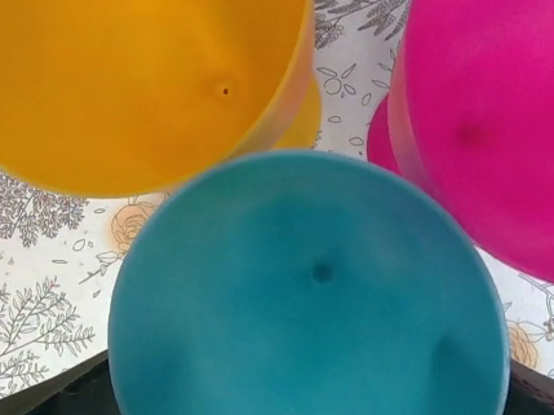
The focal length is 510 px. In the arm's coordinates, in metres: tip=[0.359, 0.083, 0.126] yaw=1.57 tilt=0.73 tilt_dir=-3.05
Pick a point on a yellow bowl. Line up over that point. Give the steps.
Yellow bowl: at (97, 80)
Where the gripper would land: (299, 344)
Error right in the picture ~ -0.061 m
Error up in the picture ~ 0.078 m
Picture right, in the arm's axes = (cos(yaw), sin(yaw)) = (cos(1.57), sin(1.57)) = (0.001, 1.000)
Picture up, in the arm's axes = (-sin(yaw), cos(yaw)) = (-1.000, 0.001)
Move = error right * picture right + error up * picture up = -0.061 * (0.001, 1.000) + 0.078 * (-1.000, 0.001) = (-0.078, -0.061) m
New position = tip + move = (0.359, 0.083) + (-0.078, -0.061) = (0.281, 0.022) m
Distance to move = sqrt((-0.078)**2 + (-0.061)**2) = 0.099 m
Lined up to begin with (within 0.02 m)? 0.099 >= 0.02, so no
